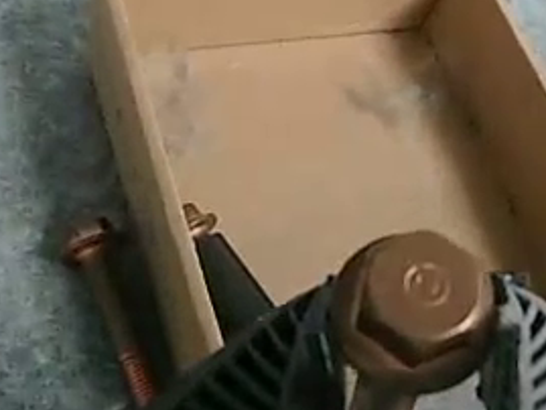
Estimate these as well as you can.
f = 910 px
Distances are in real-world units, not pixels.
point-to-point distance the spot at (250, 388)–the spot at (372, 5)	31 cm
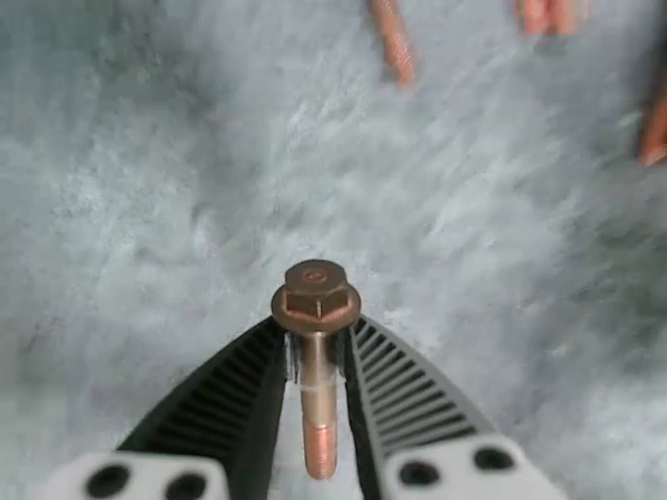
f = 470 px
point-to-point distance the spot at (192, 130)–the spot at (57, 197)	6 cm
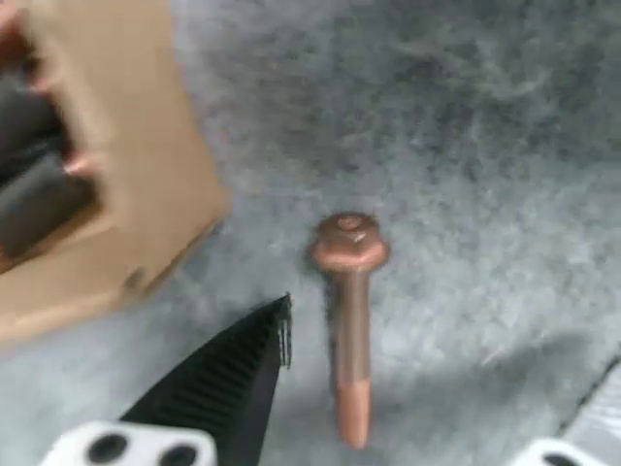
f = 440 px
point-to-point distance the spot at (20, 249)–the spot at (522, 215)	14 cm
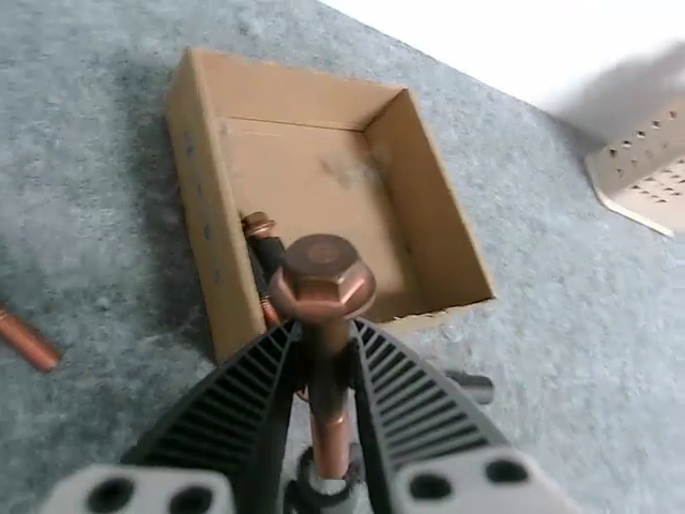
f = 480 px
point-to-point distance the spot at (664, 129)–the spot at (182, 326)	51 cm
